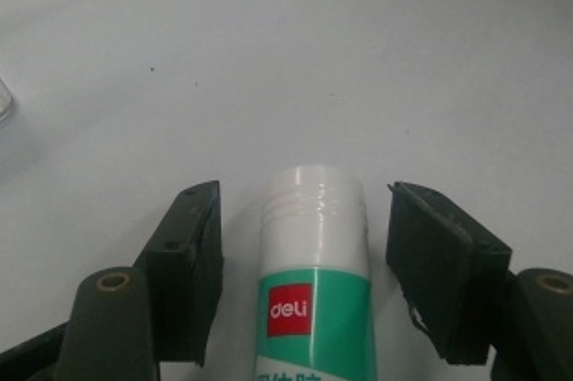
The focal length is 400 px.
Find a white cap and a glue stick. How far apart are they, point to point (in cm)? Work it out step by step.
White cap: at (312, 234), depth ≈ 8.4 cm
Glue stick: at (315, 367), depth ≈ 7.1 cm
Gap in the image plane ≈ 2.3 cm
Depth gap = 8.4 − 7.1 = 1.3 cm
Straight-line distance = √(gap in the image plane² + depth gap²) = √(2.3² + 1.3²) = 2.6 cm
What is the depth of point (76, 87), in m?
0.136
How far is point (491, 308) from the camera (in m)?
0.067
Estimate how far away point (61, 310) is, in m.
0.100
